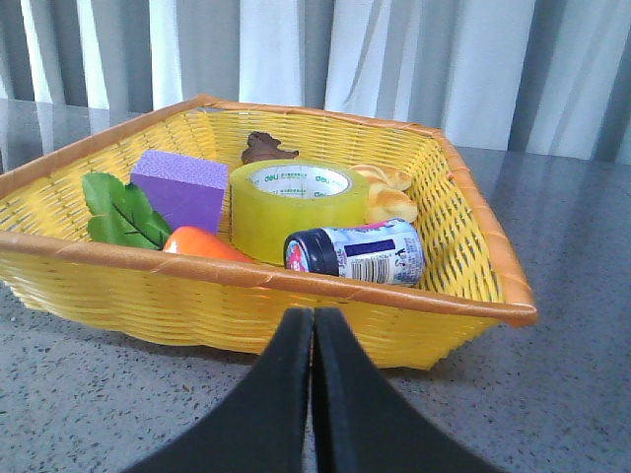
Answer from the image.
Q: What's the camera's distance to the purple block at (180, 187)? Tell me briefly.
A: Roughly 12.6 inches from the viewpoint.
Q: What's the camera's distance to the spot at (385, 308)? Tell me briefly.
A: Roughly 8.4 inches from the viewpoint.
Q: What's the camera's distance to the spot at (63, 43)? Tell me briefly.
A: Roughly 29.3 inches from the viewpoint.
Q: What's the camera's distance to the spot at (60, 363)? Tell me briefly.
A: Roughly 10.5 inches from the viewpoint.
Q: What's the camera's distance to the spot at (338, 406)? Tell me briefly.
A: Roughly 2.9 inches from the viewpoint.
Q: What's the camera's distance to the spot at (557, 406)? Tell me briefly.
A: Roughly 10.5 inches from the viewpoint.
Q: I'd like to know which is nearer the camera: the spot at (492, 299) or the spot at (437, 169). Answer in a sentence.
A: The spot at (492, 299) sits closer.
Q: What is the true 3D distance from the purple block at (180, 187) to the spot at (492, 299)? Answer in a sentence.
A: The distance is about 7.9 inches.
